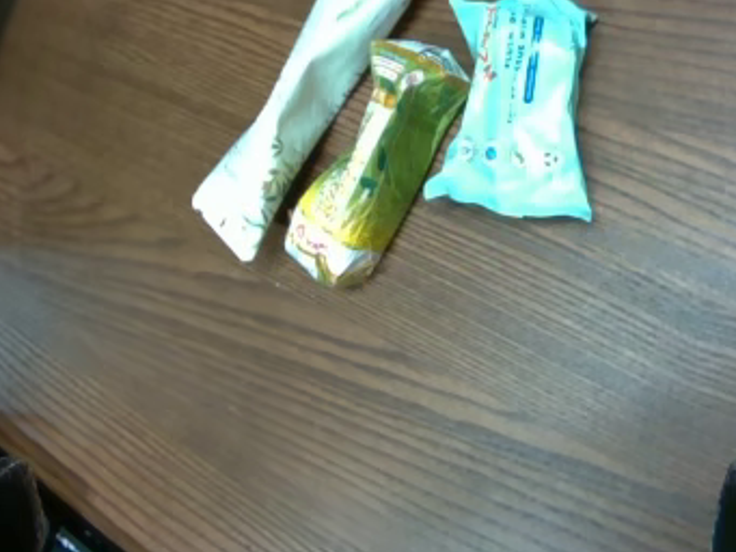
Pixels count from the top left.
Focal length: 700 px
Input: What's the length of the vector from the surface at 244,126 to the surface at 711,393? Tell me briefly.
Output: 0.319 m or so.
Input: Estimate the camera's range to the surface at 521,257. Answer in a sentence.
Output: It's 0.379 m away.
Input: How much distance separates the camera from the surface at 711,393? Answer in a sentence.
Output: The surface at 711,393 sits about 0.334 m away.
